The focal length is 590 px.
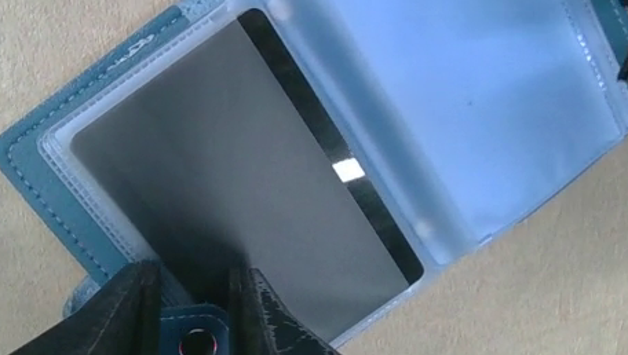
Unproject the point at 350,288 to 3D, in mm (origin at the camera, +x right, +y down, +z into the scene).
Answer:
(9, 31, 167)

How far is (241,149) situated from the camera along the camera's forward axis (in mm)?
149

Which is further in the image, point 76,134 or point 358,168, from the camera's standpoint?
point 358,168

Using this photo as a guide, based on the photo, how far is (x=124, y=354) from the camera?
0.323 ft

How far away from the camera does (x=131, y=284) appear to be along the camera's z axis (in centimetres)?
12.0

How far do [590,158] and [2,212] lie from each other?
161 millimetres

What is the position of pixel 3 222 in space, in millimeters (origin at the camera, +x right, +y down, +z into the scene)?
(-79, 11, 140)

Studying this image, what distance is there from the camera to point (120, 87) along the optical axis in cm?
13.8

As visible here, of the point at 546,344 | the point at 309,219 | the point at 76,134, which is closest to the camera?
the point at 76,134

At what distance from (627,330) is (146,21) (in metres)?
0.180

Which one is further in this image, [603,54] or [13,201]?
[603,54]

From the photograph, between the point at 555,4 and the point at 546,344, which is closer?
the point at 555,4

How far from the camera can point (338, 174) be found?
0.157 meters

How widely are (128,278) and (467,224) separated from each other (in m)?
0.095

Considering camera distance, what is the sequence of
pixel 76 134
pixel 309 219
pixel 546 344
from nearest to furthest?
pixel 76 134, pixel 309 219, pixel 546 344

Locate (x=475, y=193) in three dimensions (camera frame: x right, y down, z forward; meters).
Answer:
(0.043, 0.004, 0.169)

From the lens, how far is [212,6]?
14.2 centimetres

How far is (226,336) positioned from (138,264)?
2.8 centimetres

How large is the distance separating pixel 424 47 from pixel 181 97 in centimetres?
6.3

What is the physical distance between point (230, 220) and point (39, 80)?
0.193ft

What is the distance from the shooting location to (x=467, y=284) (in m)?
0.186

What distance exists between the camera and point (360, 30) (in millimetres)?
150

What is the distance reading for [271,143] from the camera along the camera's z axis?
15.0 centimetres
